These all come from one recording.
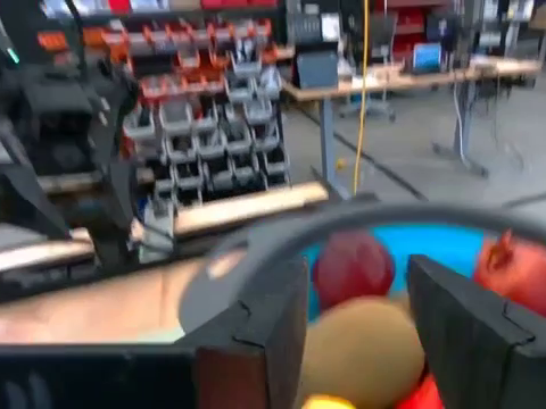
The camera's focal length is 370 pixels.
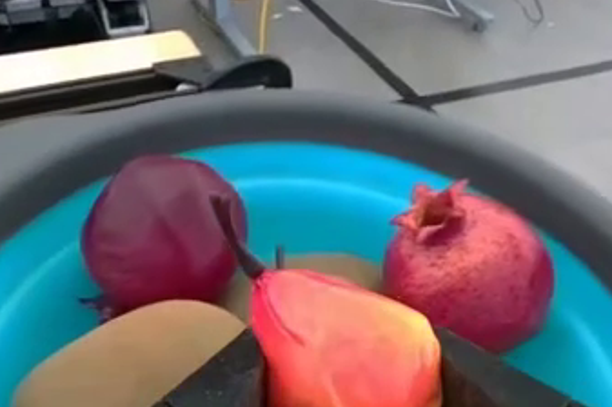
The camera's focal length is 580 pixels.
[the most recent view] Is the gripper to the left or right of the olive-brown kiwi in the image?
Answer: right
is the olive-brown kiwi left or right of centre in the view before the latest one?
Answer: right
